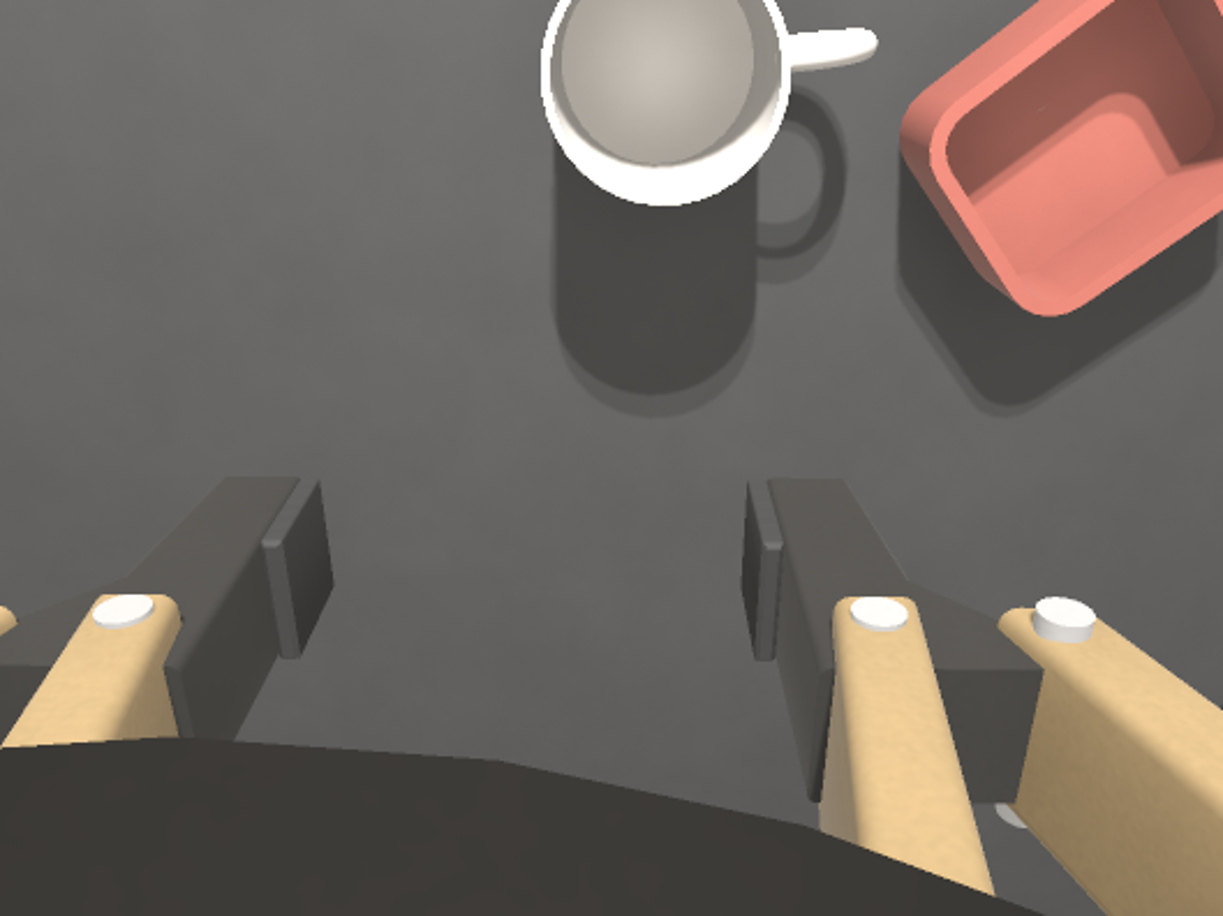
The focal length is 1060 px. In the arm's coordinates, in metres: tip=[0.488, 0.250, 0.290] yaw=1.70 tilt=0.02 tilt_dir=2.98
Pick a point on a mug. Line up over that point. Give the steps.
Mug: pixel (673, 68)
Spot straight below the gripper: (591, 173)
Gap right in the picture ≈ 0.032 m
Gap up in the picture ≈ 0.029 m
Picture right, in the arm's axes = (cos(yaw), sin(yaw)) = (cos(1.70), sin(1.70)) = (-0.129, 0.992)
Picture up, in the arm's axes = (-sin(yaw), cos(yaw)) = (-0.992, -0.129)
Move = gap right × picture right + gap up × picture up = 0.032 × (-0.129, 0.992) + 0.029 × (-0.992, -0.129) = (-0.033, 0.028) m
Goal = tip + move = (0.488, 0.250) + (-0.033, 0.028) = (0.455, 0.278) m
Distance to move = √((-0.033)² + 0.028²) = 0.043 m
Lined up to begin with (within 0.02 m)? 0.043 ≥ 0.02, so no
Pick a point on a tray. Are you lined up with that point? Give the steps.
Tray: pixel (1099, 126)
Spot straight below the gripper: (591, 173)
Gap right in the picture ≈ 0.212 m
Gap up in the picture ≈ 0.007 m
Picture right, in the arm's axes = (cos(yaw), sin(yaw)) = (cos(1.70), sin(1.70)) = (-0.129, 0.992)
Picture up, in the arm's axes = (-sin(yaw), cos(yaw)) = (-0.992, -0.129)
Move = gap right × picture right + gap up × picture up = 0.212 × (-0.129, 0.992) + 0.007 × (-0.992, -0.129) = (-0.034, 0.209) m
Goal = tip + move = (0.488, 0.250) + (-0.034, 0.209) = (0.454, 0.459) m
Distance to move = √((-0.034)² + 0.209²) = 0.212 m
Lined up (within 0.02 m)? 0.212 ≥ 0.02, so no
